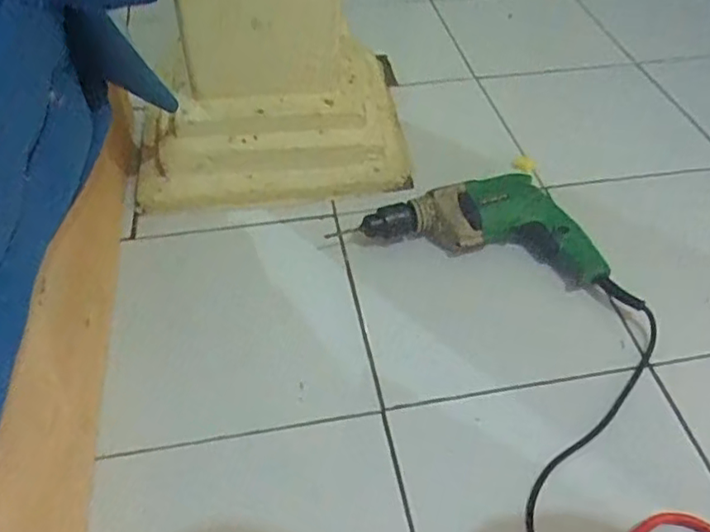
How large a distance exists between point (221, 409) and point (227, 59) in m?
0.427

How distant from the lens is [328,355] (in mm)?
687

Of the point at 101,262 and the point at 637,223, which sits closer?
the point at 101,262

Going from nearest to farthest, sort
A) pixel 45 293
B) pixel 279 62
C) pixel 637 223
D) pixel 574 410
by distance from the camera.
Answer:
1. pixel 45 293
2. pixel 574 410
3. pixel 279 62
4. pixel 637 223

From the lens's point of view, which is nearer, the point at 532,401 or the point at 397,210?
the point at 532,401

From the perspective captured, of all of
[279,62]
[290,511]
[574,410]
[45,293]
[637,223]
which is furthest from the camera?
[637,223]

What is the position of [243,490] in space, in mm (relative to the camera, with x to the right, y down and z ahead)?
(-104, 210, 586)

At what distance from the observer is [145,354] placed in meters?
0.665

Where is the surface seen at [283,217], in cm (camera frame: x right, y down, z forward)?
(-9.3, -6.4, 82.3)

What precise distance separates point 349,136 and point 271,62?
140mm

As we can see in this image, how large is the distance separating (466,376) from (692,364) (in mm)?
246

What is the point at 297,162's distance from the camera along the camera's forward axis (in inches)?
32.37

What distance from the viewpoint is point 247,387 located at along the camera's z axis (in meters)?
0.656

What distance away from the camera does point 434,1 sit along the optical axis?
3.775 ft

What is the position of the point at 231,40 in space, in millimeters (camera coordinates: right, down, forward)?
(-151, -274, 760)

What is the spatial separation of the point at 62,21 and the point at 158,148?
27.4 centimetres

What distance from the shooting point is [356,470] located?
2.009 ft

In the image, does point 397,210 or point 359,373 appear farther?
point 397,210

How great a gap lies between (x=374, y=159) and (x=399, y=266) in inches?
6.28

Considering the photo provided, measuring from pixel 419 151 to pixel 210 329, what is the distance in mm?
431

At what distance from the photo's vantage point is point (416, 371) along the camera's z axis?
0.675 meters

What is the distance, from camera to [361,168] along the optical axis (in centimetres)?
84.5

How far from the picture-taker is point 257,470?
602mm
